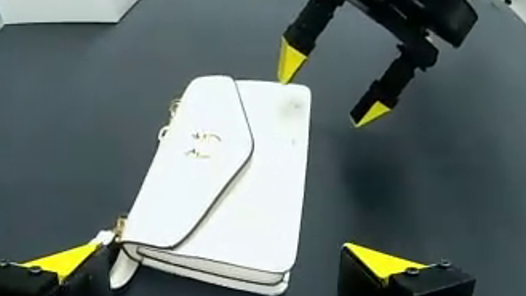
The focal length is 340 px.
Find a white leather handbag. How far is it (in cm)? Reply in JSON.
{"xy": [213, 216], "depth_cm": 25.1}
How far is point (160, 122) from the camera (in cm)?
40.0
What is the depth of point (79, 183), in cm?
34.1
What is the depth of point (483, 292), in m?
0.235
